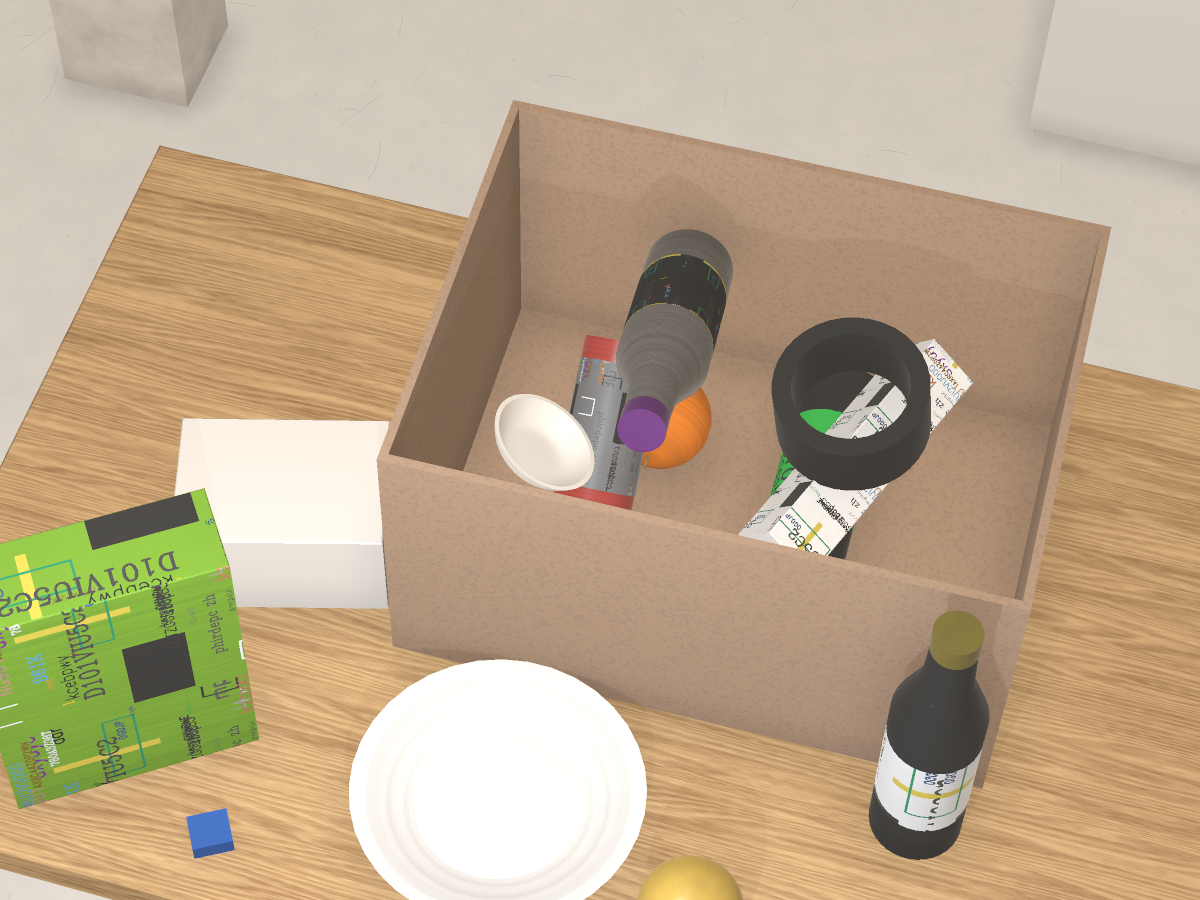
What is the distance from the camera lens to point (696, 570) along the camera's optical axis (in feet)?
5.601

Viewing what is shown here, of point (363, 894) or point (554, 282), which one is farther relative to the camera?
point (554, 282)

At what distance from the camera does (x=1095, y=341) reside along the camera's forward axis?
3010 millimetres

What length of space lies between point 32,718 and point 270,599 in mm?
216

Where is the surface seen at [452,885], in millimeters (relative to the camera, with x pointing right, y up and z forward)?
(-93, -274, 1772)

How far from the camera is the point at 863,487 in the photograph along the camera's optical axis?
1.806 m

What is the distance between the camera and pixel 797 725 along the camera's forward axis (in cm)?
182.6

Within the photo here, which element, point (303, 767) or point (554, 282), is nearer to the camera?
point (303, 767)

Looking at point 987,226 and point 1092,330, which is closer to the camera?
point 987,226

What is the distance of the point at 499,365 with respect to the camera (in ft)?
6.584

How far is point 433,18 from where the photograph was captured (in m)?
3.260

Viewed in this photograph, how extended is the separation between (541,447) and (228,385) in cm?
27.0

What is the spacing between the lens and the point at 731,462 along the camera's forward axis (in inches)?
77.46

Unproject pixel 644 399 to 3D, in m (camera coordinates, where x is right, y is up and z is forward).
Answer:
(0.027, 0.031, 1.721)

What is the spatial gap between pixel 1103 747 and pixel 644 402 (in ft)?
1.306

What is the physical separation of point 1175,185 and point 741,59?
0.511 metres

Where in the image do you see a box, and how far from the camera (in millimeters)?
[292,507], 1846 millimeters

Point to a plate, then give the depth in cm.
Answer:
(497, 786), 181.9 cm

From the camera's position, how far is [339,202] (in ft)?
6.886
